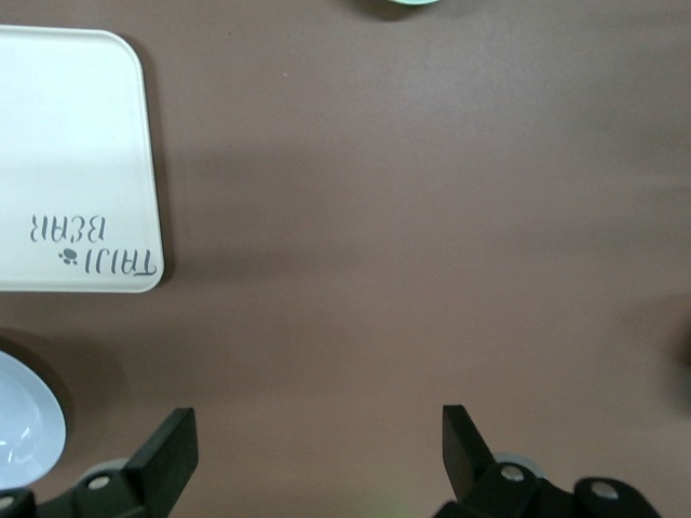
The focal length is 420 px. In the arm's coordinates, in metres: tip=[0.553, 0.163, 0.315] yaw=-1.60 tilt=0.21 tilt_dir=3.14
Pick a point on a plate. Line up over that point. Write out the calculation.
Plate: at (80, 229)
Where the gripper would land: (333, 223)
Gap right in the picture ≈ -0.278 m
Gap up in the picture ≈ 0.000 m
Picture right, in the arm's axes = (cos(yaw), sin(yaw)) = (cos(-1.60), sin(-1.60)) = (-0.029, -1.000)
Picture up, in the arm's axes = (-sin(yaw), cos(yaw)) = (1.000, -0.029)
Move = gap right * picture right + gap up * picture up = -0.278 * (-0.029, -1.000) + 0.000 * (1.000, -0.029) = (0.008, 0.278) m
Goal = tip + move = (0.553, 0.163) + (0.008, 0.278) = (0.561, 0.441) m
Length of the move = sqrt(0.008^2 + 0.278^2) = 0.278 m
Already lined up (within 0.02 m)? 0.278 >= 0.02, so no
